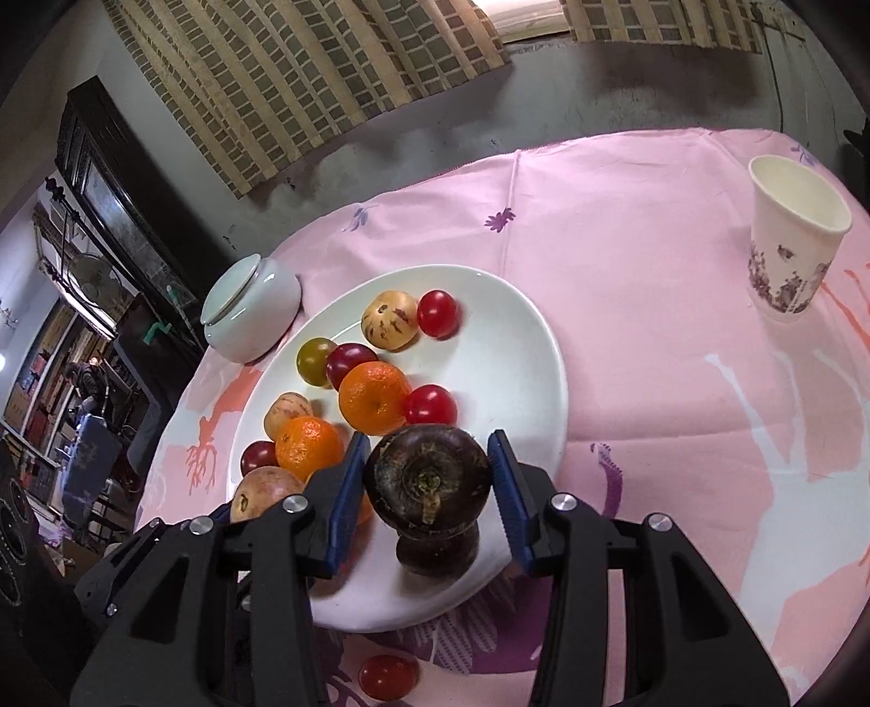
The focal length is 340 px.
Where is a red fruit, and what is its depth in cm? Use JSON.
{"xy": [436, 308], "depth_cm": 22.4}
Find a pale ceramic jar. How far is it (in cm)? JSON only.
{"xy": [255, 300], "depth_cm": 32.6}
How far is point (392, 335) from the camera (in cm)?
23.4
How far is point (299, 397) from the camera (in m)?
0.235
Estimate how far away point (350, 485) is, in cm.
9.3
